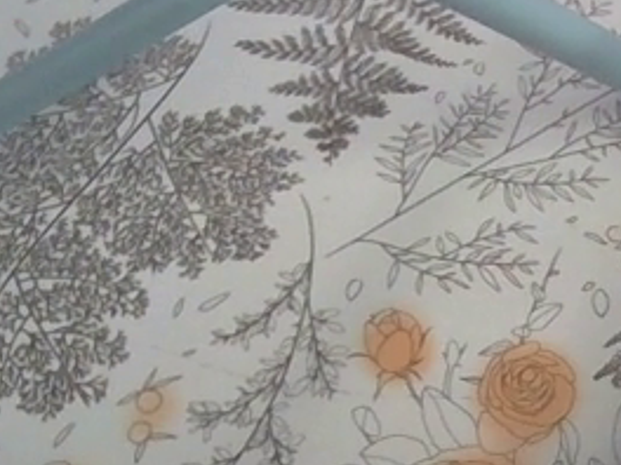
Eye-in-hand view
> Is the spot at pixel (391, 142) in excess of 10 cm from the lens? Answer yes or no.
Yes
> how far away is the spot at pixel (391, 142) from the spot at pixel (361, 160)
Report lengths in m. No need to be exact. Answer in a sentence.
The actual distance between the spot at pixel (361, 160) and the spot at pixel (391, 142) is close to 0.01 m.
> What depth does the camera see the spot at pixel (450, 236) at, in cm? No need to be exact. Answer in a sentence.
The camera sees the spot at pixel (450, 236) at a depth of 30 cm.
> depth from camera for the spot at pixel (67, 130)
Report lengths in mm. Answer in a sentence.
The distance between the lens and the spot at pixel (67, 130) is 341 mm.
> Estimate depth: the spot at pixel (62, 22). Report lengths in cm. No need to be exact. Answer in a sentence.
The spot at pixel (62, 22) is at a depth of 36 cm.
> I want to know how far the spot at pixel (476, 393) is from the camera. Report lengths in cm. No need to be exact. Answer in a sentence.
In camera coordinates, the spot at pixel (476, 393) has a depth of 28 cm.
